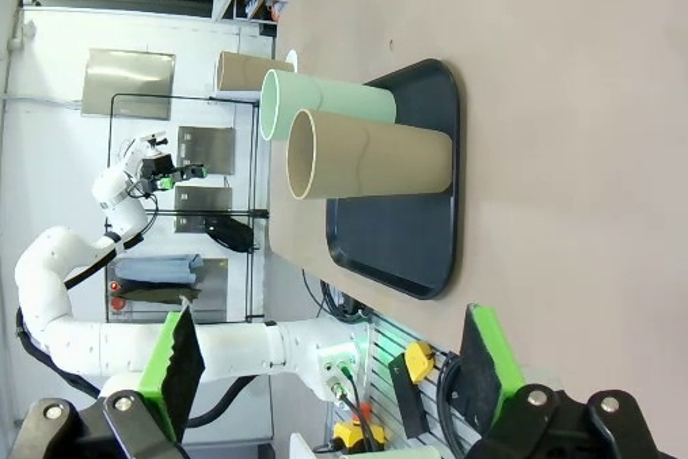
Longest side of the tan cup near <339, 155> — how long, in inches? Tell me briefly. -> Best guess, 6.6 inches.
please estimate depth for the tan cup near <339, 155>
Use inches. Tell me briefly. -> Estimated at 17.0 inches.
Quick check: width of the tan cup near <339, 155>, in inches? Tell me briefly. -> roughly 2.7 inches
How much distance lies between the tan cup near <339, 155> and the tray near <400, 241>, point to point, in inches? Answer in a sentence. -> I'd say 8.0 inches.
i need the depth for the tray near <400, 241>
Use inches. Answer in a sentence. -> I'd say 23.3 inches.
